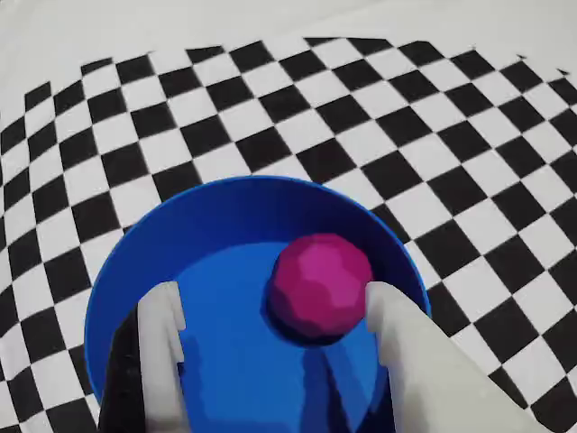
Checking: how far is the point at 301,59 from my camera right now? It's about 24.3 centimetres away.
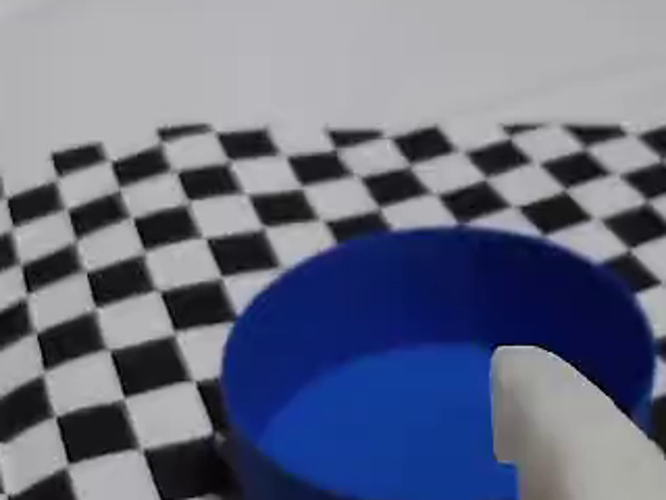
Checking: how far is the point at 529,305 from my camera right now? It's about 30.4 centimetres away.
